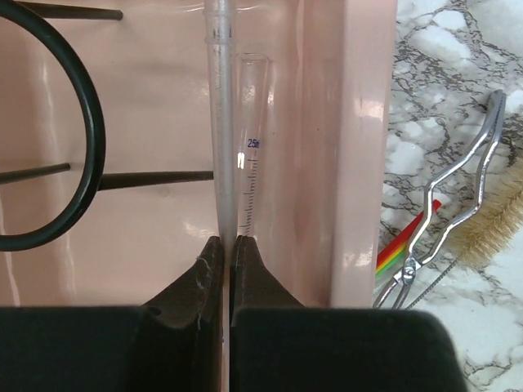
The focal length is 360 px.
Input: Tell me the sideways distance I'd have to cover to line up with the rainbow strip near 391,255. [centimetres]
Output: right by 10 centimetres
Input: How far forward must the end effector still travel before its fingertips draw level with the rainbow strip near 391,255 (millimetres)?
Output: 36 millimetres
